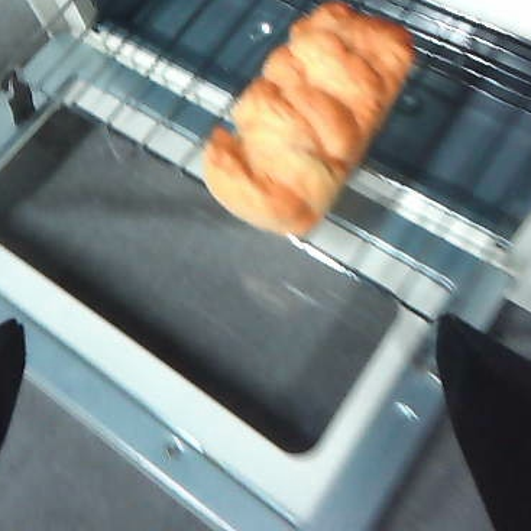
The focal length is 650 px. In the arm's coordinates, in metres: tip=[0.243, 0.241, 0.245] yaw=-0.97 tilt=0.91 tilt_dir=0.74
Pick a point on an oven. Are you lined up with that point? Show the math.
Oven: at (255, 365)
Where the gripper would land, going straight down: (306, 465)
Gap right in the image: about -0.027 m
Gap up in the image: about 0.052 m
Image right, in the arm's axes = (cos(yaw), sin(yaw)) = (cos(-0.97), sin(-0.97)) = (0.565, -0.825)
Image up, in the arm's axes = (-sin(yaw), cos(yaw)) = (0.825, 0.565)
Move = gap right * image right + gap up * image up = -0.027 * (0.565, -0.825) + 0.052 * (0.825, 0.565) = (0.028, 0.052) m
Target = tip + move = (0.243, 0.241) + (0.028, 0.052) = (0.271, 0.293) m
Length of the move = sqrt(0.028^2 + 0.052^2) = 0.059 m
Lined up (within 0.02 m)? 0.059 >= 0.02, so no
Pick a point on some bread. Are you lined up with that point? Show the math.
Bread: at (307, 117)
Where the gripper would land, going straight down: (306, 465)
Gap right in the image: about 0.013 m
Gap up in the image: about 0.117 m
Image right, in the arm's axes = (cos(yaw), sin(yaw)) = (cos(-0.97), sin(-0.97)) = (0.565, -0.825)
Image up, in the arm's axes = (-sin(yaw), cos(yaw)) = (0.825, 0.565)
Move = gap right * image right + gap up * image up = 0.013 * (0.565, -0.825) + 0.117 * (0.825, 0.565) = (0.104, 0.055) m
Target = tip + move = (0.243, 0.241) + (0.104, 0.055) = (0.347, 0.296) m
Length of the move = sqrt(0.104^2 + 0.055^2) = 0.118 m
Lined up (within 0.02 m)? 0.118 >= 0.02, so no
